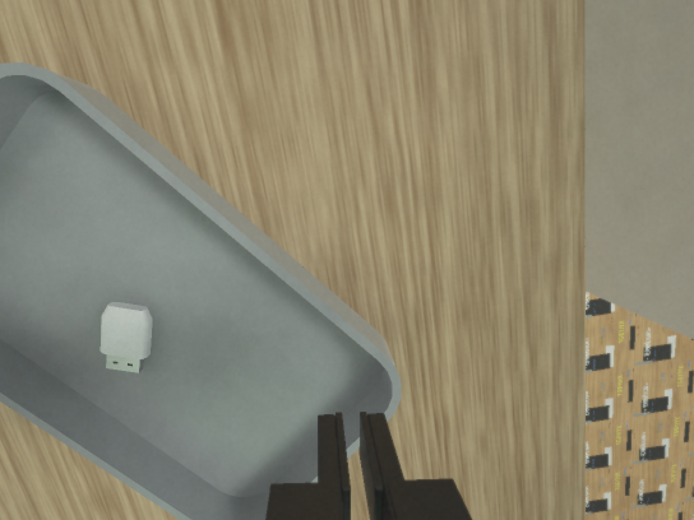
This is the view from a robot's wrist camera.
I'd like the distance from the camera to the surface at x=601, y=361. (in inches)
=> It's about 37.0 inches away.
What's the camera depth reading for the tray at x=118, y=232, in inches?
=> Around 6.2 inches.
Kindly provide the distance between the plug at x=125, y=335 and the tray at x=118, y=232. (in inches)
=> Around 1.9 inches.
